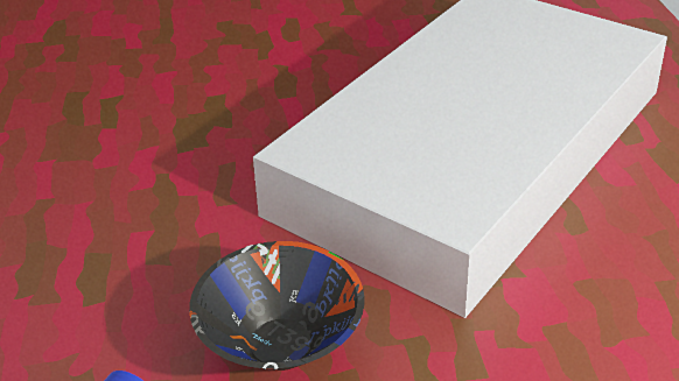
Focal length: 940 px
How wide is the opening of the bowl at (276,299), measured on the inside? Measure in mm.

75

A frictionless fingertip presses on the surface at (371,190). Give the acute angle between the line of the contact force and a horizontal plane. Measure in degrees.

90

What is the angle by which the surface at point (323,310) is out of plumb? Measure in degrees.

39

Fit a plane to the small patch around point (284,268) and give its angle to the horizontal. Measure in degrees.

51

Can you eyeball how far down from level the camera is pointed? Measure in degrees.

39

